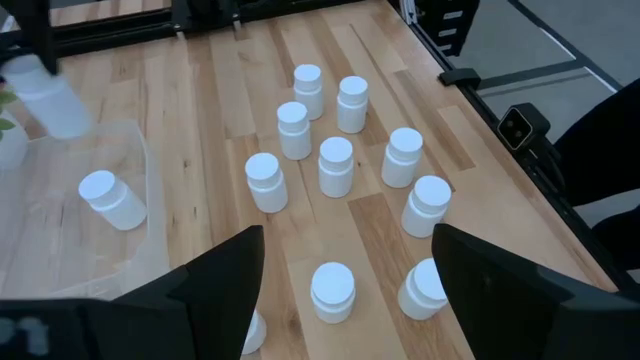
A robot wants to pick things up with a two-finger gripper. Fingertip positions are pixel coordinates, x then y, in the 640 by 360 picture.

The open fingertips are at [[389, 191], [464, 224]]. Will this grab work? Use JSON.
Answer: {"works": true}

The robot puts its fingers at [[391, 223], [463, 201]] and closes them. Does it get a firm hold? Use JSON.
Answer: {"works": true}

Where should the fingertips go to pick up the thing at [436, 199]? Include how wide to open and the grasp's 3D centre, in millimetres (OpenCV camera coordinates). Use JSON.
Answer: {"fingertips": [[399, 195], [453, 219]], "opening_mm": 60, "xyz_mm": [109, 25, 342]}

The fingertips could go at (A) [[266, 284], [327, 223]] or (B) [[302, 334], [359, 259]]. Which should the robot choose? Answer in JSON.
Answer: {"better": "B", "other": "misses"}

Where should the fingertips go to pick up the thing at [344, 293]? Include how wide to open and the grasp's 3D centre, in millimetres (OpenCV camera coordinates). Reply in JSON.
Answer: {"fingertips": [[301, 294], [365, 293]], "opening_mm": 58, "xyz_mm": [10, 100, 294]}

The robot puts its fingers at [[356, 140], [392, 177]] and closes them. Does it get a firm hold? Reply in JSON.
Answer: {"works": false, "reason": "slips"}

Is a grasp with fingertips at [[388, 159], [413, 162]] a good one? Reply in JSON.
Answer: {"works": false, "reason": "too_narrow"}

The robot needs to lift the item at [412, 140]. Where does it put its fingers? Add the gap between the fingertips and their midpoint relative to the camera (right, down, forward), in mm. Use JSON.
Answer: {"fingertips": [[377, 151], [427, 163]], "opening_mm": 59, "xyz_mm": [94, -30, 380]}

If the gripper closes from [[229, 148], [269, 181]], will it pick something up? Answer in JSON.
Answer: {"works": false, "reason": "finger_hits_object"}

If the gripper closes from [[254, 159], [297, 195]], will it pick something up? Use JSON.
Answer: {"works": true}

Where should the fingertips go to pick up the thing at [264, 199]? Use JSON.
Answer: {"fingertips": [[240, 191], [292, 175]]}

